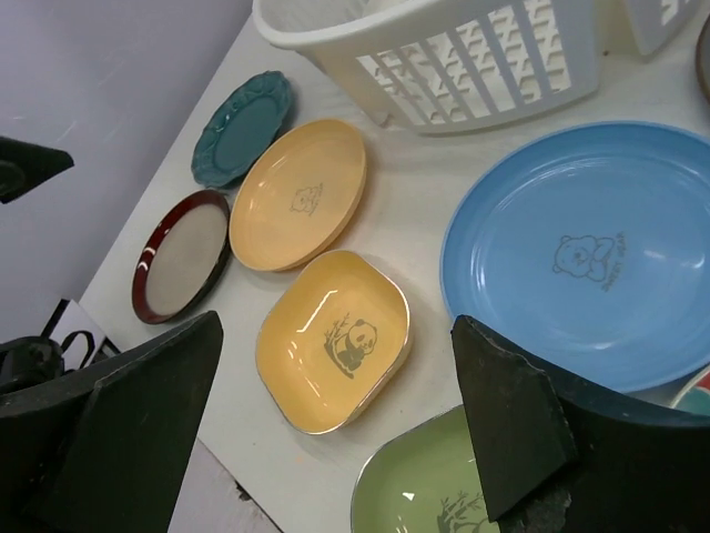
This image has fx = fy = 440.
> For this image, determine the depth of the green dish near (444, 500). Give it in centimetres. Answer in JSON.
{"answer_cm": 29.4}
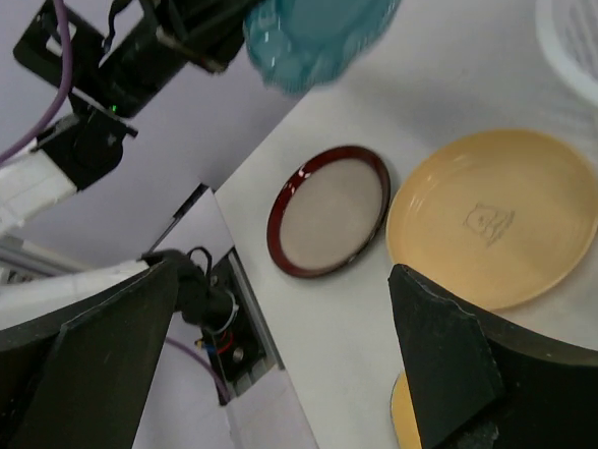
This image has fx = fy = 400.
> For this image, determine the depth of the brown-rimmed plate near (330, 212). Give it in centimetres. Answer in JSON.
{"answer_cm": 55.4}
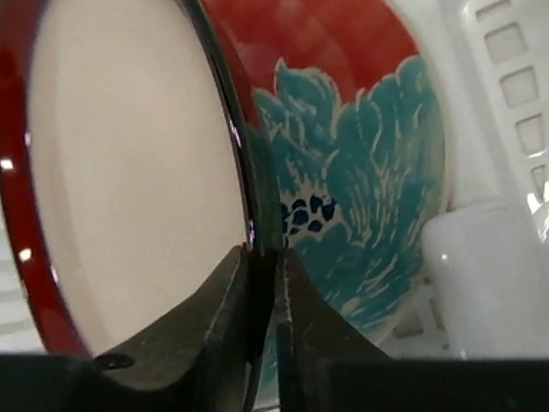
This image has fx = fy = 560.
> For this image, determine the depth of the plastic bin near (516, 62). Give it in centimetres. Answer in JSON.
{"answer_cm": 23.5}
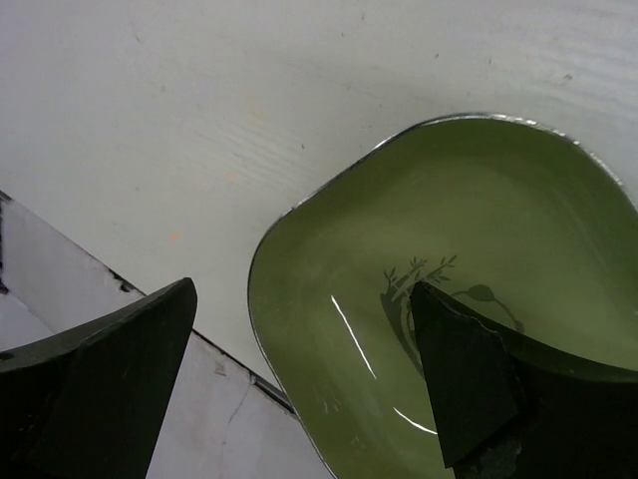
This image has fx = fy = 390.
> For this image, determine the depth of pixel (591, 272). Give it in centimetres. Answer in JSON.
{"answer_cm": 12.5}
